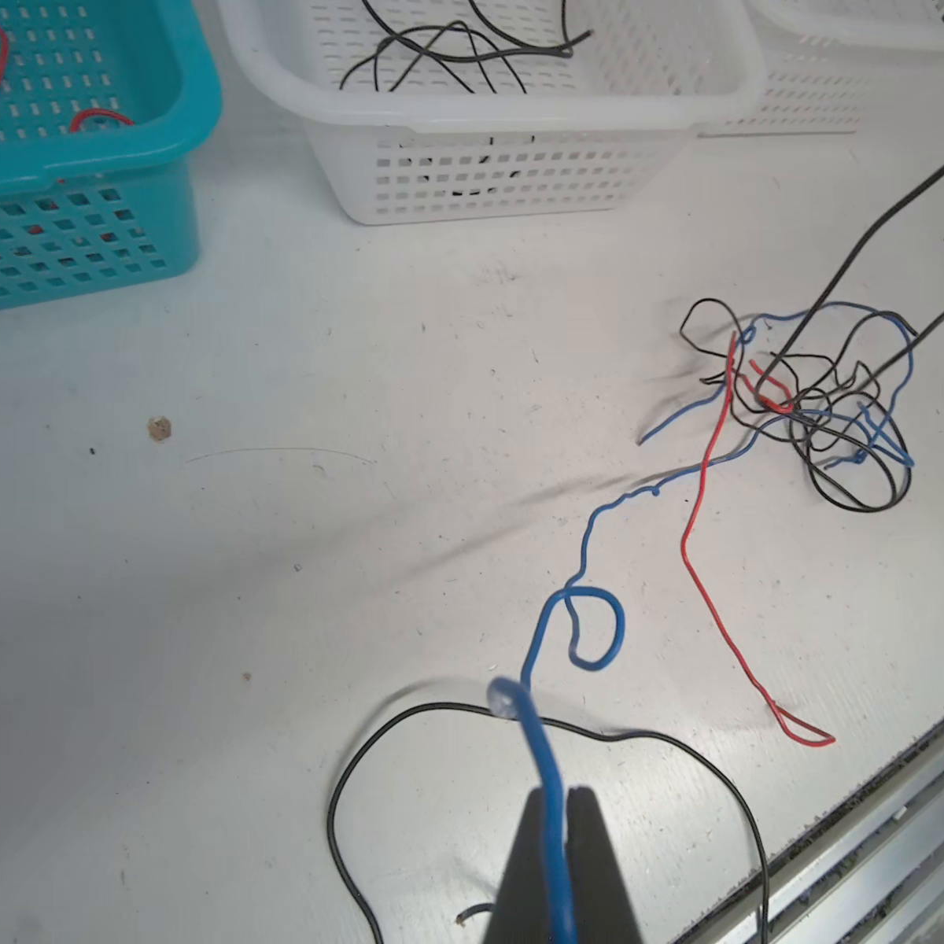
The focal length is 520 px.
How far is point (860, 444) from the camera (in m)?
0.379
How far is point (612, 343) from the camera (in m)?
0.353
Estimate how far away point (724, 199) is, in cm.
41.3
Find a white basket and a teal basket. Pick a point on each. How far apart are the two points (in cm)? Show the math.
White basket: pixel (425, 152), depth ~ 27.1 cm
Teal basket: pixel (85, 214), depth ~ 22.1 cm
Difference across the image ~ 14.3 cm
Depth difference = 27.1 - 22.1 = 5.0 cm
Straight-line distance = sqrt(difference across the image**2 + depth difference**2) = sqrt(14.3**2 + 5.0**2) = 15.1 cm
